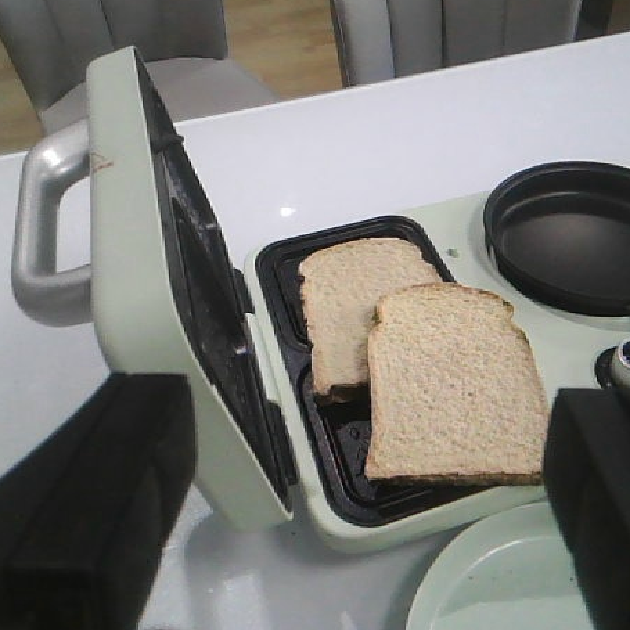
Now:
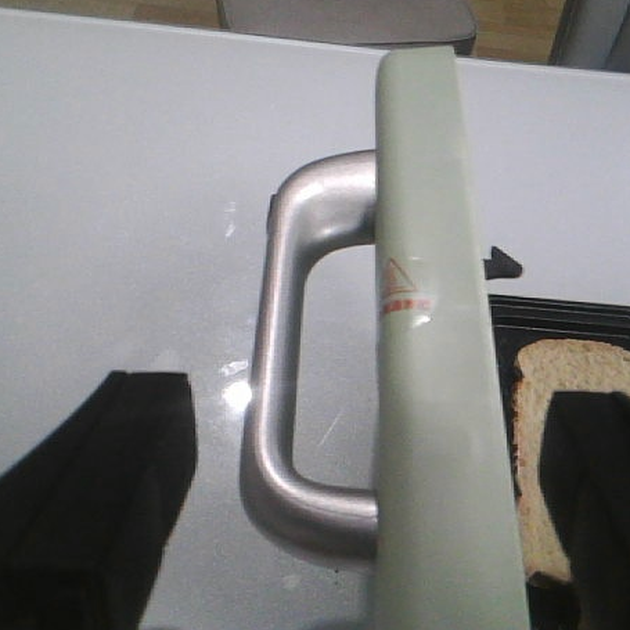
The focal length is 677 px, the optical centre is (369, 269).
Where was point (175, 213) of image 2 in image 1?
hidden
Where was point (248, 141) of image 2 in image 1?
[74, 218]
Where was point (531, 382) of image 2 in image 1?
[311, 279]
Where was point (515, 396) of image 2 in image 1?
[301, 291]
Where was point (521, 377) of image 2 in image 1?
[303, 279]
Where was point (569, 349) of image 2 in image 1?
[337, 251]
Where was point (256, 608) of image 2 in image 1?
hidden
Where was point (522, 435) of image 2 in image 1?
[310, 312]
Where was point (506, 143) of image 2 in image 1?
[287, 154]
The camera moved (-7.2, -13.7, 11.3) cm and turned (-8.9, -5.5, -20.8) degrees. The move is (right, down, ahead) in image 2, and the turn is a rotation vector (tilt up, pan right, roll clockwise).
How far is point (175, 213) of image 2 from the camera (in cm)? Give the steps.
Same point in image 1: hidden, so can't triangulate
Estimated depth ≈ 51.0 cm
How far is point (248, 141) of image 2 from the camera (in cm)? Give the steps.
Same point in image 1: (74, 218)
Lens distortion: small
Without the rotation = (74, 218) rotated by (8.9, 5.5, 20.8) degrees = (194, 25)
Shift in y = 25 - 141 = -116 px
Pixels from centre = 25 - 269 = -244 px
Depth = (focal length · move down - pixels from centre · move ahead) / shift = (677 · (-13.7) - (-244) · 11.3) / (-116) = (-9274.9 - (-2757.2)) / (-116) = -6517.7 / (-116) = 56.2 cm
